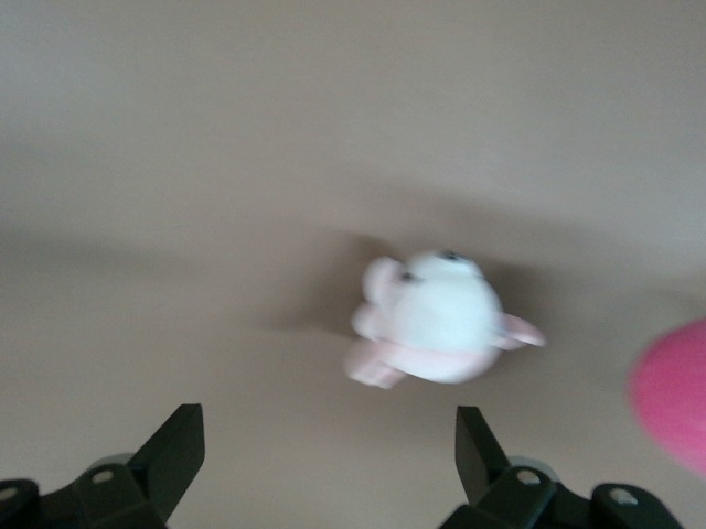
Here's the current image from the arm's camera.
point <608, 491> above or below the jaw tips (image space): Below.
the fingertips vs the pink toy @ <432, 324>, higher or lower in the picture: Lower.
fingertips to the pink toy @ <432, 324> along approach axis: 6.7 in.
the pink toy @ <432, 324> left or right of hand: Right.
